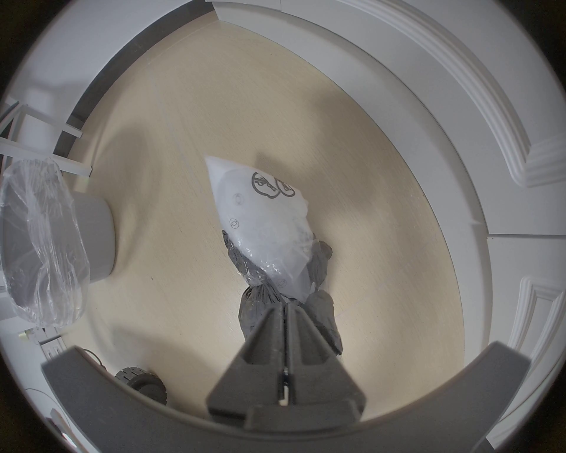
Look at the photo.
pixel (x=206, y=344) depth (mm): 187
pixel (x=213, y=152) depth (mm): 192
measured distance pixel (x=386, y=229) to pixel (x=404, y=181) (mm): 76
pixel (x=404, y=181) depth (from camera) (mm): 176
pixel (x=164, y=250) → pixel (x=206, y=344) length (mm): 162
